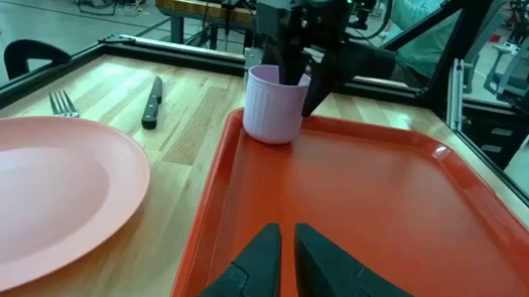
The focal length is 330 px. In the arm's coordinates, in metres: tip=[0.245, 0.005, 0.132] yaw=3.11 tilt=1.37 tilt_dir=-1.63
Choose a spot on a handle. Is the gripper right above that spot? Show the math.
Handle: at (150, 113)
Going straight down, the gripper lands: below the picture
Gap right in the picture ~ -0.165 m
Gap up in the picture ~ 0.382 m
Picture right, in the arm's axes = (cos(yaw), sin(yaw)) = (cos(3.11), sin(3.11)) = (-1.000, 0.032)
Picture up, in the arm's axes = (-sin(yaw), cos(yaw)) = (-0.032, -1.000)
Move = gap right * picture right + gap up * picture up = -0.165 * (-1.000, 0.032) + 0.382 * (-0.032, -1.000) = (0.153, -0.387) m
Target = tip + move = (0.245, 0.005) + (0.153, -0.387) = (0.398, -0.382) m
Length of the move = sqrt(0.153**2 + (-0.387)**2) = 0.416 m
Lined up (within 0.02 m)? 0.416 >= 0.02, so no
